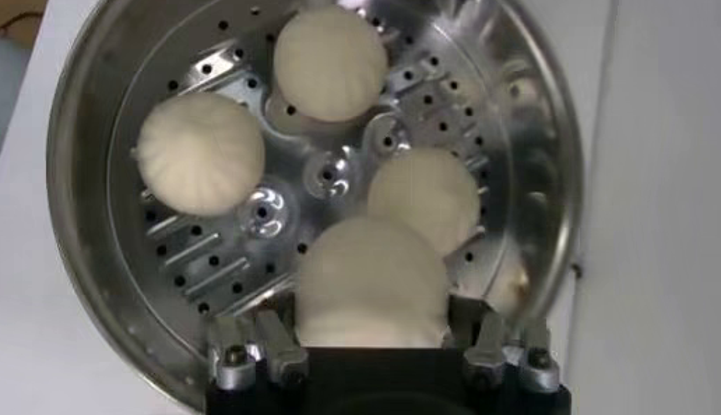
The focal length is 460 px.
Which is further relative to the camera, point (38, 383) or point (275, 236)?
point (38, 383)

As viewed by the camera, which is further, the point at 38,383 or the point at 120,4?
the point at 38,383

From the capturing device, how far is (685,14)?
1.512 ft

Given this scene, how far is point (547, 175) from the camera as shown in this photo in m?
0.290

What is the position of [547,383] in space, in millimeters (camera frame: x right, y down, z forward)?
(61, 58, 152)

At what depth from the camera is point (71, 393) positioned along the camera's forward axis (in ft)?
1.322

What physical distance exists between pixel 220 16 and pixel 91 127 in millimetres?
118

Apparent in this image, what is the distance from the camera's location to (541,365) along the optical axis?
0.508 feet

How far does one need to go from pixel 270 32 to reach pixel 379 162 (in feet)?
0.390

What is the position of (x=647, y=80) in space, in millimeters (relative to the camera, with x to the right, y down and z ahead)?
(309, -137, 492)

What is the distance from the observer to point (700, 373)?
14.66 inches

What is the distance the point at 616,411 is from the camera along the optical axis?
442 mm

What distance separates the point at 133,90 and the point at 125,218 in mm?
82

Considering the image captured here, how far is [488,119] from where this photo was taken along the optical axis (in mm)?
336

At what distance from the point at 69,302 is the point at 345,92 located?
32.3 cm

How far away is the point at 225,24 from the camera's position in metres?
0.310

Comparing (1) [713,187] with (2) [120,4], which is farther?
(1) [713,187]

